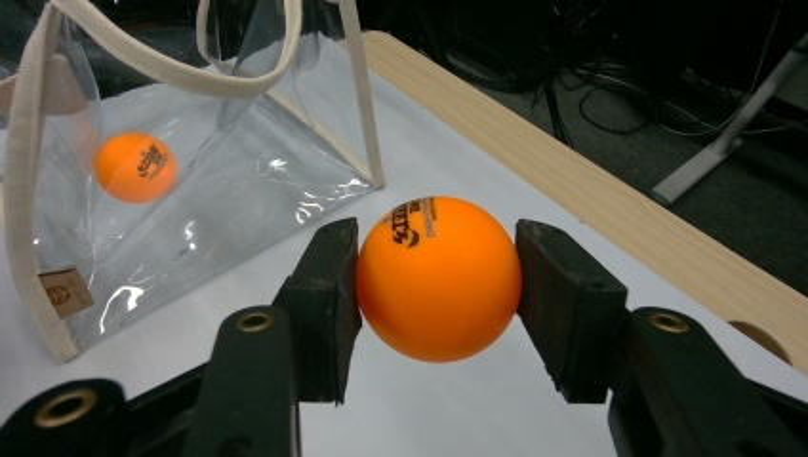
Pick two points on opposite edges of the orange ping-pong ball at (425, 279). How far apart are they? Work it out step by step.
Physical size ≈ 3.5 cm
Endpoints: (357, 279), (521, 279)
Size in pixels = 521 - 357 = 164 px
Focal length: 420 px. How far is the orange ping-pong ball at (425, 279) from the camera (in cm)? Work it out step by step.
Distance = focal length · physical size / size in pixels = 420 · 3.5 / 164 = 9.0 cm
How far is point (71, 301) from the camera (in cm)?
24.4
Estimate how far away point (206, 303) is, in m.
0.280
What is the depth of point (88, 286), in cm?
25.3
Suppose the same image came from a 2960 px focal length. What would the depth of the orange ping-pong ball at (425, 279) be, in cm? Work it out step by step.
Distance = focal length · physical size / size in pixels = 2960 · 3.5 / 164 = 63.2 cm
